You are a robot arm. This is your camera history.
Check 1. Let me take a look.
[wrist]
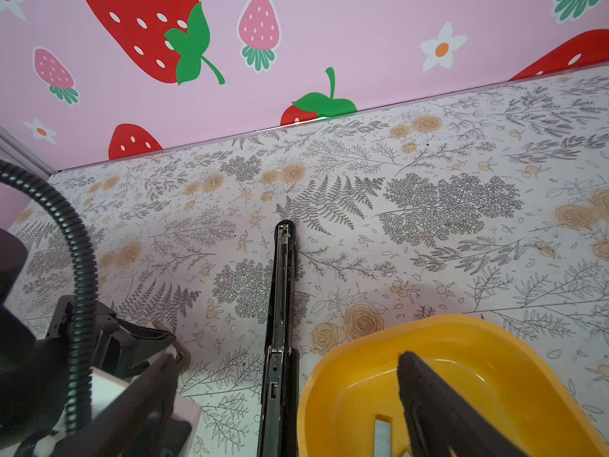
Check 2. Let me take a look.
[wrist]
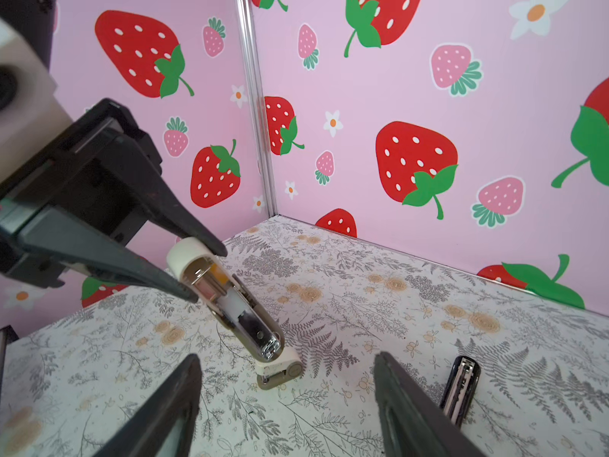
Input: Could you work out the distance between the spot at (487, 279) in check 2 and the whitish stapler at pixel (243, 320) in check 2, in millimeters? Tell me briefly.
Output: Somewhere around 583 mm.
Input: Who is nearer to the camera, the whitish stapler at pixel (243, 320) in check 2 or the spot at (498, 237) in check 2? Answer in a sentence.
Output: The whitish stapler at pixel (243, 320) in check 2 is nearer the lens.
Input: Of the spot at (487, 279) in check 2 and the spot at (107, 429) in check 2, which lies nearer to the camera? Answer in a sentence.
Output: The spot at (107, 429) in check 2 is closest.
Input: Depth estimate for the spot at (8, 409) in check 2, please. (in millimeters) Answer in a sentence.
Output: It's 352 mm away.
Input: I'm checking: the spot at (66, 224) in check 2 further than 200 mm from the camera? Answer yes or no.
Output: No.
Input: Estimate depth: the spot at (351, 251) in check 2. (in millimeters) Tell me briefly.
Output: Roughly 652 mm.
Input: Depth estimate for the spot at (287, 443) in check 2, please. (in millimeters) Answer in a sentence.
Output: It's roughly 298 mm from the lens.
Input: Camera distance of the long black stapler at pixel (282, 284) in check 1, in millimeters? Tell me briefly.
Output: 278 mm or so.
